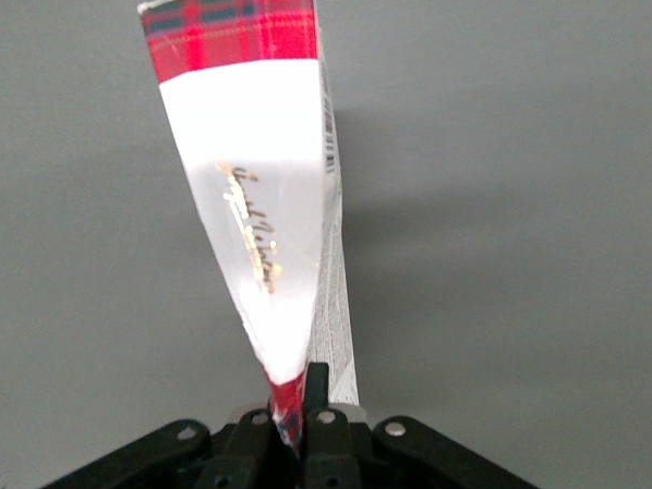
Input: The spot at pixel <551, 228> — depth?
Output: around 0.316 meters
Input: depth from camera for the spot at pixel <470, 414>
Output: around 0.362 meters
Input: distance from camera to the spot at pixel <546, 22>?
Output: around 0.276 meters
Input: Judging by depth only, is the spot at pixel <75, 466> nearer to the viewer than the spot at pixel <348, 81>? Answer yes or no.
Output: no
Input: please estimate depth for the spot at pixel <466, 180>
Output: around 0.305 meters
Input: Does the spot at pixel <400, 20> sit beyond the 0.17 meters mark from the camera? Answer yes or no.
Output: yes
